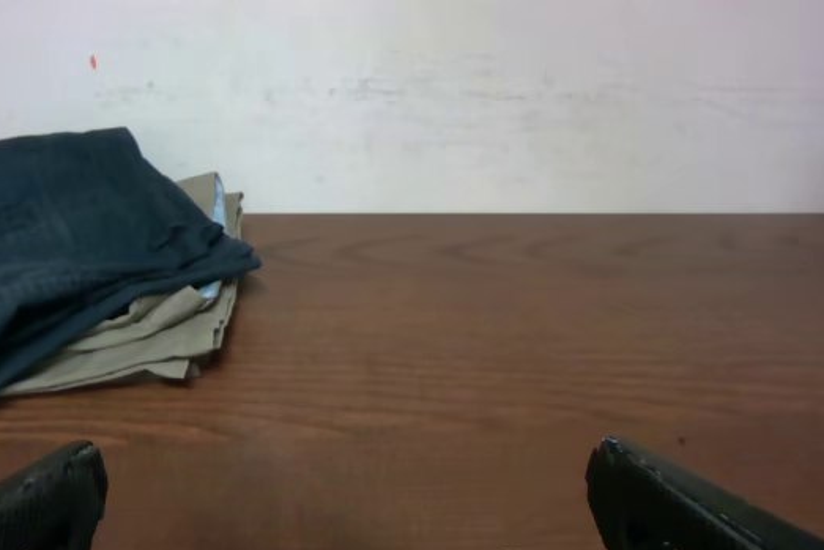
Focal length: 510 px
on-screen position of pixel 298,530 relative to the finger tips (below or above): below
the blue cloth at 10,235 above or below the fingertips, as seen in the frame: above
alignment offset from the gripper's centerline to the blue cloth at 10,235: 26.8 centimeters to the left, 7.0 centimeters down
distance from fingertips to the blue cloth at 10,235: 41.3 centimeters
